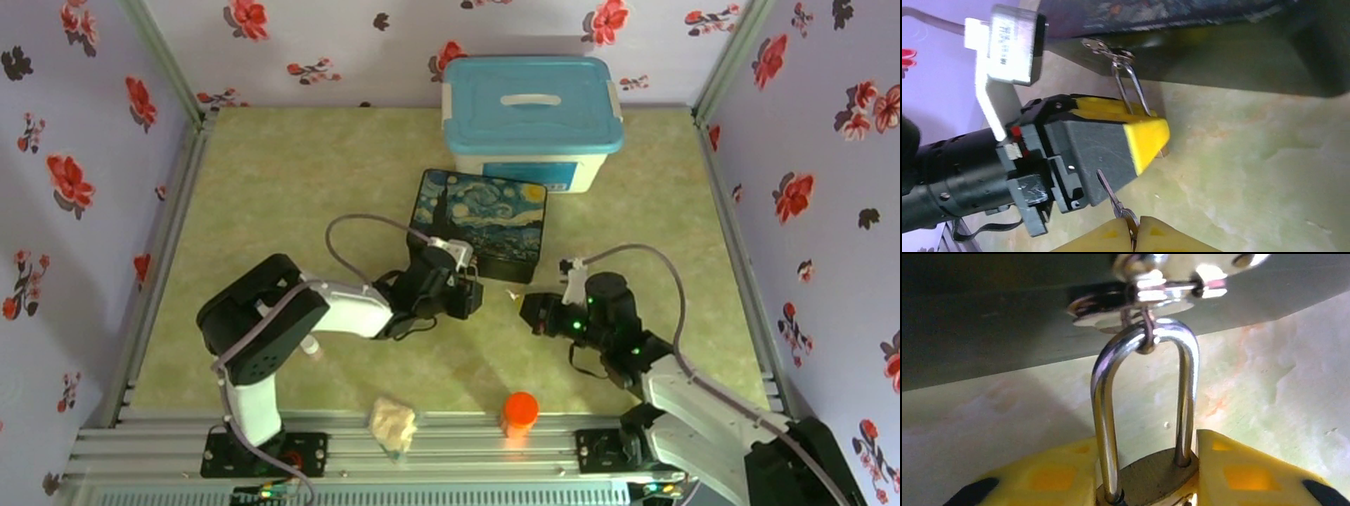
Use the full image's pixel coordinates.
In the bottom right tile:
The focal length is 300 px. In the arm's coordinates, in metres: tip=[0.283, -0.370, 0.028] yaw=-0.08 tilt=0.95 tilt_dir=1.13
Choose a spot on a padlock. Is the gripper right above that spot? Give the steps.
Padlock: pixel (1145, 487)
Where the gripper would land: (1131, 431)
Gap right in the image ≈ -0.007 m (measured parallel to the ground, though from here the point appears right of the landing spot)
Gap up in the image ≈ -0.015 m
Image right, in the arm's axes = (cos(yaw), sin(yaw)) = (cos(-0.08), sin(-0.08)) = (0.997, -0.080)
Image up, in the arm's axes = (-sin(yaw), cos(yaw)) = (0.080, 0.997)
Move = gap right * image right + gap up * image up = -0.007 * (0.997, -0.080) + (-0.015) * (0.080, 0.997) = (-0.008, -0.014) m
Goal = tip + move = (0.283, -0.370) + (-0.008, -0.014) = (0.275, -0.384) m
Length of the move = sqrt((-0.008)^2 + (-0.014)^2) = 0.016 m
Lined up (within 0.02 m)? 0.016 < 0.02, so yes
